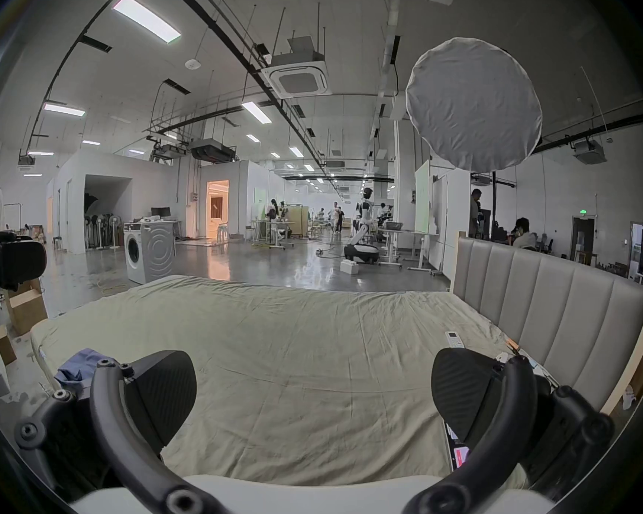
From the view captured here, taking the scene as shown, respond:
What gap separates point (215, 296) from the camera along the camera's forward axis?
1011 millimetres

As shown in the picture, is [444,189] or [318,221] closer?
[444,189]

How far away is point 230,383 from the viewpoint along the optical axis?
45.4 centimetres

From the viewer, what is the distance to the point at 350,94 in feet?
17.252

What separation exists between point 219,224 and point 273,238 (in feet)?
7.546

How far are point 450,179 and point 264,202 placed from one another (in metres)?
6.221

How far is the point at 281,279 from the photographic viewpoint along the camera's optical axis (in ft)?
10.234

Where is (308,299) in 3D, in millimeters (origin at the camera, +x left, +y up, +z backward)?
(66, -221, -1082)

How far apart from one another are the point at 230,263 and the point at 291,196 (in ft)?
13.488

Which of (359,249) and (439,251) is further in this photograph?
(359,249)

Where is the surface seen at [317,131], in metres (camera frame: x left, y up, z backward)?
(0.115, 4.708, -7.032)

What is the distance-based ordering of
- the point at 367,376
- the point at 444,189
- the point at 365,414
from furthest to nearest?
the point at 444,189 → the point at 367,376 → the point at 365,414

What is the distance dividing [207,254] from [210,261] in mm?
748

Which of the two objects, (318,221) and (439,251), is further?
(318,221)

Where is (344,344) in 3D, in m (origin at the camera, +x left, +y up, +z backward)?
(-0.080, -0.301, -0.689)

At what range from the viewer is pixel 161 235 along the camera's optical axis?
2.310 metres

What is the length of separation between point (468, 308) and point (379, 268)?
9.887ft

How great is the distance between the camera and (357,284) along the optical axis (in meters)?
2.918

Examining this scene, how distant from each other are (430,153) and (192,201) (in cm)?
811.6

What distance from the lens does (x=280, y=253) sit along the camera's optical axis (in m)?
5.075

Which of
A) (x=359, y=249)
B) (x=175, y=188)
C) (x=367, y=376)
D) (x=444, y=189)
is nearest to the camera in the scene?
(x=367, y=376)

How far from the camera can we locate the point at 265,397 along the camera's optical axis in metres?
0.428

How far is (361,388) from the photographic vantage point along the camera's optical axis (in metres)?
0.478
